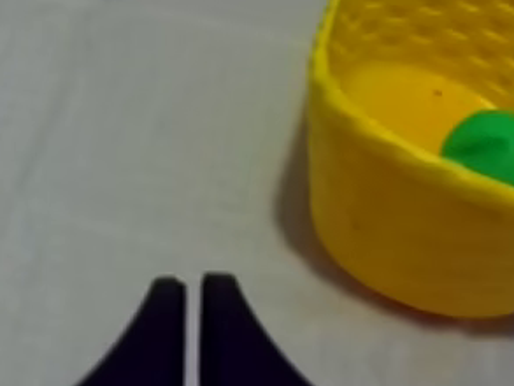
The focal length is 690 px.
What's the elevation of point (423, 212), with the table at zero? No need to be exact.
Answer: approx. 8 centimeters
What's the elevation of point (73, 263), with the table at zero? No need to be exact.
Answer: approx. 0 centimeters
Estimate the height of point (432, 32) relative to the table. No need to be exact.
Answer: approx. 4 centimeters
